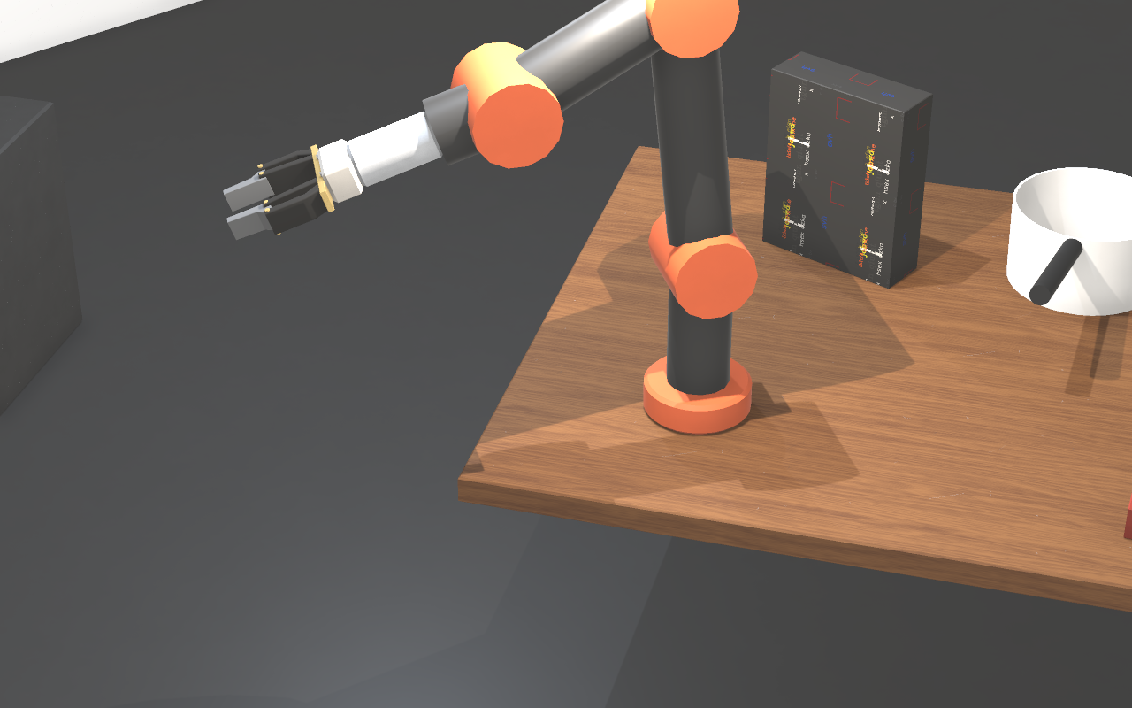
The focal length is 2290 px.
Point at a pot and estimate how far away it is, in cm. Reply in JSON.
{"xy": [1070, 258], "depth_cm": 241.7}
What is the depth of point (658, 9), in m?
2.06
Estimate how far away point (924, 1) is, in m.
4.77
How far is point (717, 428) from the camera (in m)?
2.32
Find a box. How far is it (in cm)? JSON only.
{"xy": [845, 167], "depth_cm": 252.7}
